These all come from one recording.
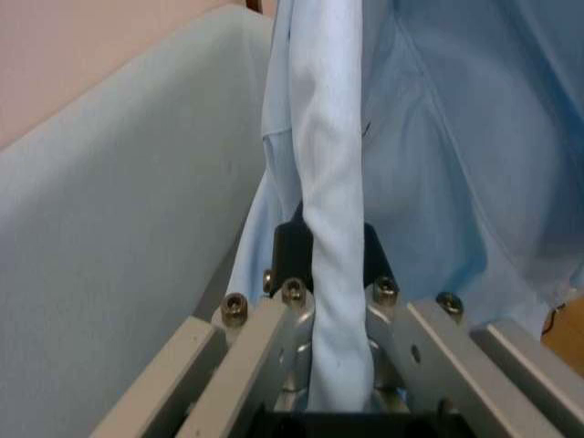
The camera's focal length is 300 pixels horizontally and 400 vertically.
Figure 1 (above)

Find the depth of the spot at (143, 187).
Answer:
0.557 metres
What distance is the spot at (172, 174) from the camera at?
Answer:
0.614 metres
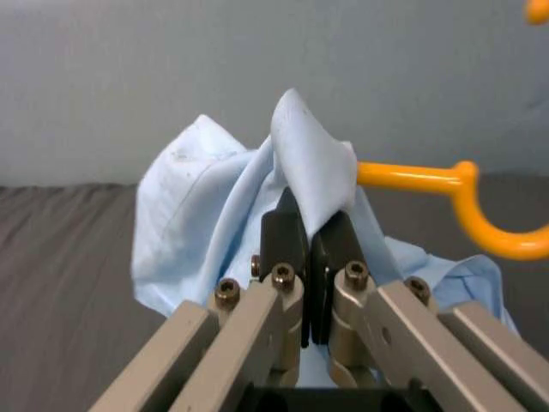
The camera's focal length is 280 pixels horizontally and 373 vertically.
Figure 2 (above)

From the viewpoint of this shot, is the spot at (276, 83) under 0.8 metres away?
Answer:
yes
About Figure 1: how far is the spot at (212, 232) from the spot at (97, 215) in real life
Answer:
0.289 metres
